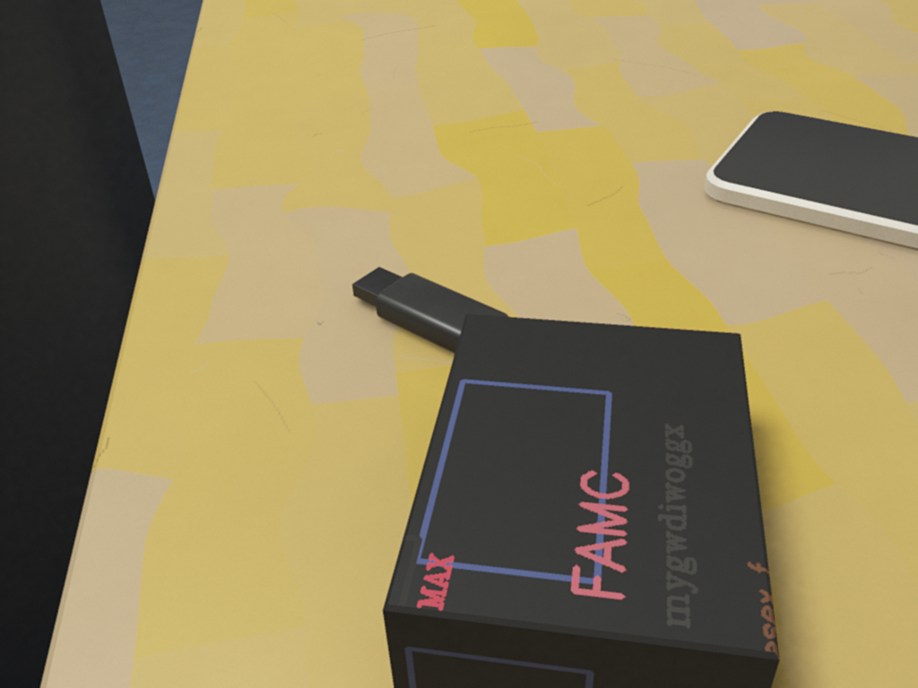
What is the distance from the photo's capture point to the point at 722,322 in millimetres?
258

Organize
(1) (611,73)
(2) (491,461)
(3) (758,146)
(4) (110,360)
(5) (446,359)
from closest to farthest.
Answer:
(2) (491,461) < (5) (446,359) < (3) (758,146) < (1) (611,73) < (4) (110,360)

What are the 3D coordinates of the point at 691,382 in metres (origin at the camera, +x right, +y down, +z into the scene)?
(0.050, 0.008, 0.195)

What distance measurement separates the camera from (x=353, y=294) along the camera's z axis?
27.1cm

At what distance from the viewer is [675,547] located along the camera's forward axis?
16.0cm

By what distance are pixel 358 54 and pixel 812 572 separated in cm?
33.7

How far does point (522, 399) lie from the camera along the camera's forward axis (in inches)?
7.59

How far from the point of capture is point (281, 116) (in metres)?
0.384

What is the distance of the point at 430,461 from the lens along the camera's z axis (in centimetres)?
17.9

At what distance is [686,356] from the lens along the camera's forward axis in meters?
0.202

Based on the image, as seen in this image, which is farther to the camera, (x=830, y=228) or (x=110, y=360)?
(x=110, y=360)

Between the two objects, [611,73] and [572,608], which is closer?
[572,608]

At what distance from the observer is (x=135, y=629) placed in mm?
184

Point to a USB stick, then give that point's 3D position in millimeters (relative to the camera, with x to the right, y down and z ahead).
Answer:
[420,305], at (-11, -11, 255)

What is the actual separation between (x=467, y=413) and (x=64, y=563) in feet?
2.096

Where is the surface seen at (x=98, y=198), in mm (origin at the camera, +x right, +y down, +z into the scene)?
(-376, -152, 942)

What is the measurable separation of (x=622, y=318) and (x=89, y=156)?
812 millimetres

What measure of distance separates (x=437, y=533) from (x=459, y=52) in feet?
1.061
